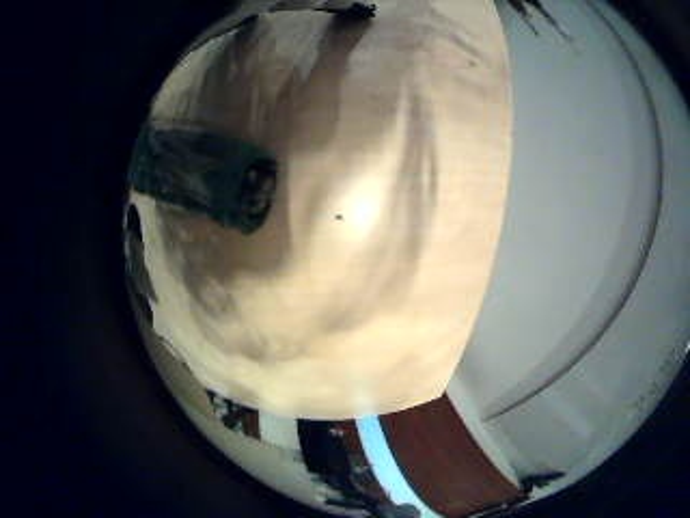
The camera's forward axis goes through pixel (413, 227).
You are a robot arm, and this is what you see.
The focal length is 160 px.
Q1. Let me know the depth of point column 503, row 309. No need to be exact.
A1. 49 centimetres

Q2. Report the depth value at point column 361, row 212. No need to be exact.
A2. 6 centimetres

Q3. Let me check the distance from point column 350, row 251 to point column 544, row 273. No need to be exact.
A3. 54 centimetres

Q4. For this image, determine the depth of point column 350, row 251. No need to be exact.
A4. 6 centimetres

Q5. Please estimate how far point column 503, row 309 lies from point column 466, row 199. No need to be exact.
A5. 59 centimetres

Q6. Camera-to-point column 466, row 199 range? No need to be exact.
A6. 8 centimetres

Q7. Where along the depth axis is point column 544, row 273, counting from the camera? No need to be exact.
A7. 39 centimetres

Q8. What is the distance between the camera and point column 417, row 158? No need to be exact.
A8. 6 centimetres

